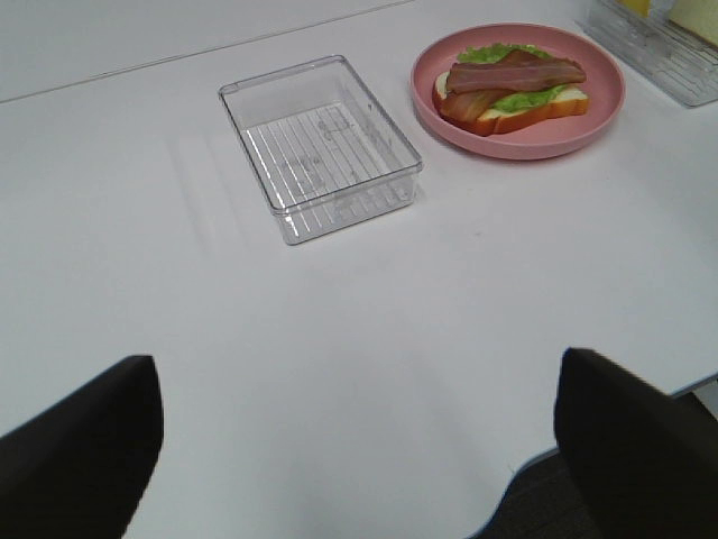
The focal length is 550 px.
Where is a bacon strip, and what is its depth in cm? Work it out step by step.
Pixel: (534, 73)
Edge pixels: (447, 82), (580, 68)
Size in the image = sqrt((580 - 447)^2 + (82 - 68)^2) = 134 px
Real size: about 13.7 cm
Distance = focal length * real size / size in the image = 550 * 13.7 / 134 = 56.2 cm
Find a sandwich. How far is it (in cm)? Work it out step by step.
Pixel: (502, 89)
Edge pixels: (433, 97), (585, 77)
Size in the image = sqrt((585 - 433)^2 + (97 - 77)^2) = 153 px
Real size: about 15.1 cm
Distance = focal length * real size / size in the image = 550 * 15.1 / 153 = 54.3 cm
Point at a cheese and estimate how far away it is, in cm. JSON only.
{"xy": [697, 23], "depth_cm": 63.4}
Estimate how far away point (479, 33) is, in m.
0.626
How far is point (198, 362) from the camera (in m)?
0.404
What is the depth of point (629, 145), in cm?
53.4
